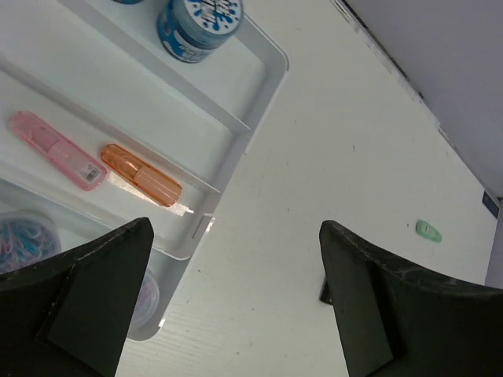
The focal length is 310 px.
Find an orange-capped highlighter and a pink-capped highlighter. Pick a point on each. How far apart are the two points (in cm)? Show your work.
Orange-capped highlighter: pixel (152, 182), depth ≈ 30.5 cm
Pink-capped highlighter: pixel (72, 161), depth ≈ 27.2 cm
Gap across the image ≈ 6.4 cm
Depth gap = 30.5 - 27.2 = 3.3 cm
Distance = √(gap across the image² + depth gap²) = √(6.4² + 3.3²) = 7.2 cm
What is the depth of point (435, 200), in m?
0.627
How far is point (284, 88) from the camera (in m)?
0.416
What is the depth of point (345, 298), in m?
0.111
